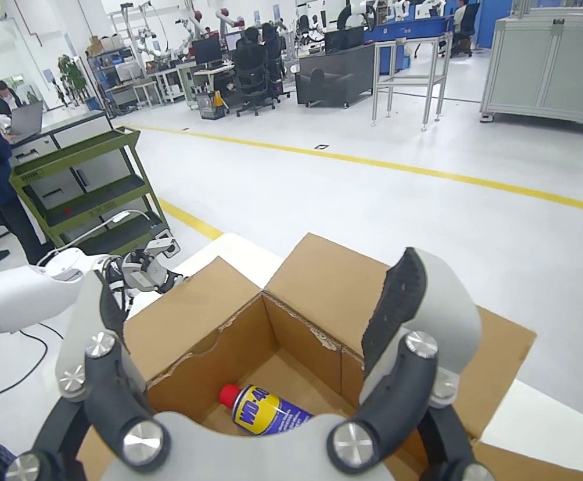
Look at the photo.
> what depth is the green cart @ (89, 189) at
about 149.2 centimetres
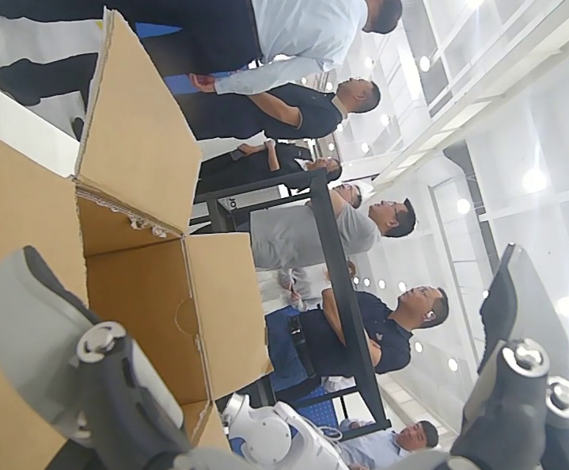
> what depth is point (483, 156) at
about 538.3 centimetres
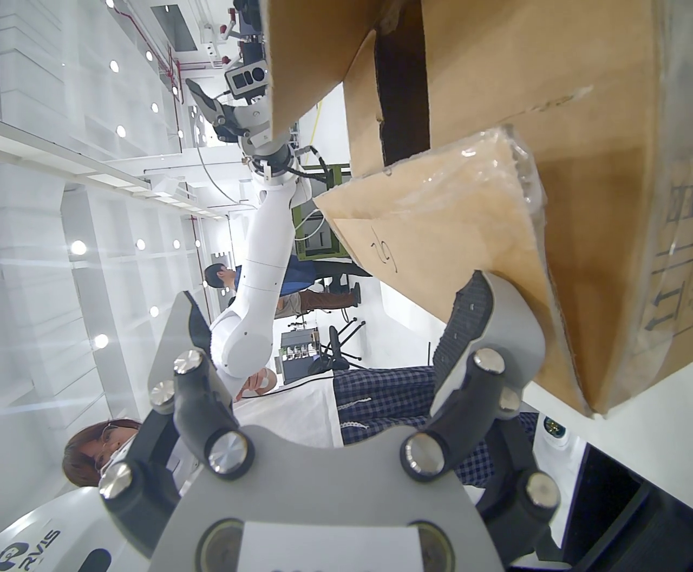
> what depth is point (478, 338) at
about 7.9 centimetres
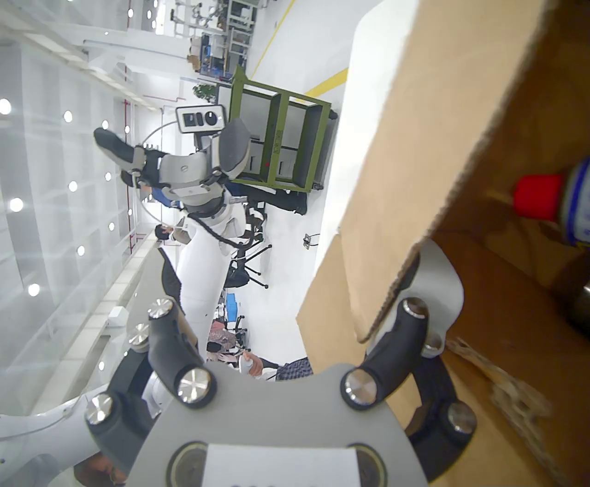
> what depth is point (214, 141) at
about 24.2 centimetres
